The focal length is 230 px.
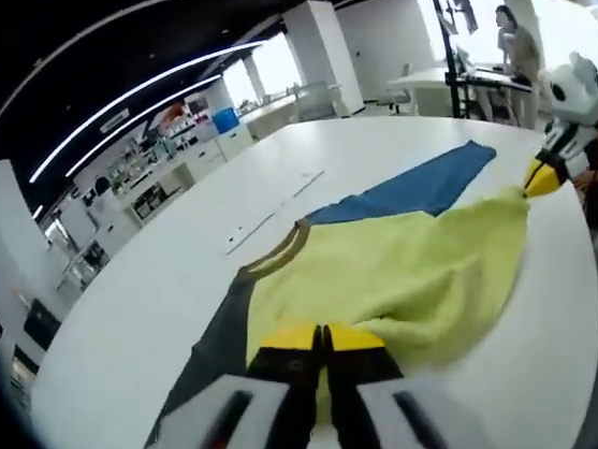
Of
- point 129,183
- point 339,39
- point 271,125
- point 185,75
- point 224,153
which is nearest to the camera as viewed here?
point 224,153

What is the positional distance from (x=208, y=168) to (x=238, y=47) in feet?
14.490

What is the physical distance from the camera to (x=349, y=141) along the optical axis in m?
0.636

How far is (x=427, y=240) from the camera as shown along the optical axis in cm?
22.8

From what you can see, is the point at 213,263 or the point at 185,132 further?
the point at 185,132

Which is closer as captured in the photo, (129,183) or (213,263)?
(213,263)

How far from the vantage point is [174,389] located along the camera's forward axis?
0.683 ft

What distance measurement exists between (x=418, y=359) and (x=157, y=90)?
6.778 m

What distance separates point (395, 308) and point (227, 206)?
0.484m

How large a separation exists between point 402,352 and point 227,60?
24.030 feet

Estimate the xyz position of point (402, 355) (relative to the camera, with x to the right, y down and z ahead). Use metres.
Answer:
(0.090, 0.117, 0.166)

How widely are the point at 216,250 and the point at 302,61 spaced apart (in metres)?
4.606

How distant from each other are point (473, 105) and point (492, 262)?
2099 mm

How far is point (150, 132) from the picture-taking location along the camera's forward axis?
14.425ft

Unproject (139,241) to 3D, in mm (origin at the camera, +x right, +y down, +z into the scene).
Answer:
(-571, 52, 665)

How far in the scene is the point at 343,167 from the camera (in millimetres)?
511

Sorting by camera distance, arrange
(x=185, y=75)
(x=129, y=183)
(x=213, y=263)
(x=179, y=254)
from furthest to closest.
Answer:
1. (x=185, y=75)
2. (x=129, y=183)
3. (x=179, y=254)
4. (x=213, y=263)

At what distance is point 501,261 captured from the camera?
0.178 metres

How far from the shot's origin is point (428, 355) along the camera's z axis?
0.516ft

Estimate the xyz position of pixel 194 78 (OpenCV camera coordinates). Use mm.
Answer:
(-3124, -4212, 5159)

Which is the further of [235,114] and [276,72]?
[276,72]

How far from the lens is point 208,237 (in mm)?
476

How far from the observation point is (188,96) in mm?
5338
